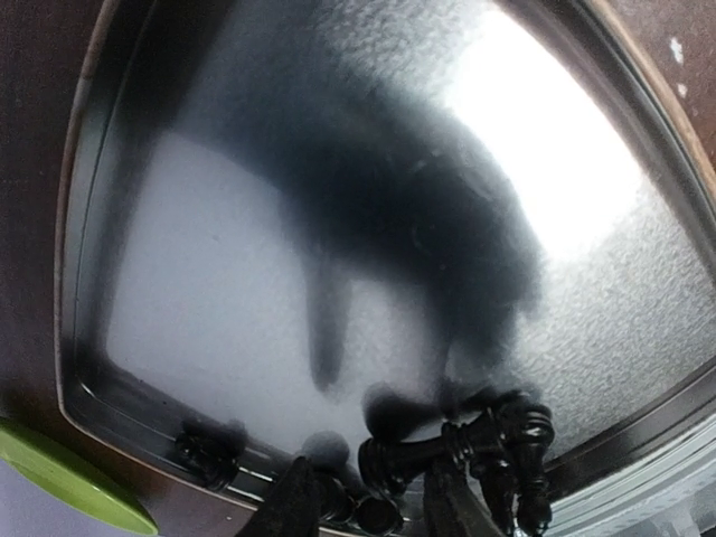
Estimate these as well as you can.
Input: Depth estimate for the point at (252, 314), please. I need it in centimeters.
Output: Roughly 7.9 cm from the viewpoint.
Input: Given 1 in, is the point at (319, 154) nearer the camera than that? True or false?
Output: False.
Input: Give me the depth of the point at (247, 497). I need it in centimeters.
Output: I'd estimate 12.3 cm.
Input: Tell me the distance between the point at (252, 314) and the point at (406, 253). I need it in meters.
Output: They're about 0.036 m apart.
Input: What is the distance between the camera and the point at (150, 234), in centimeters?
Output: Its depth is about 6.7 cm.
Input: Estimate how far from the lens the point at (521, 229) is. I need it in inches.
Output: That's 2.4 in.
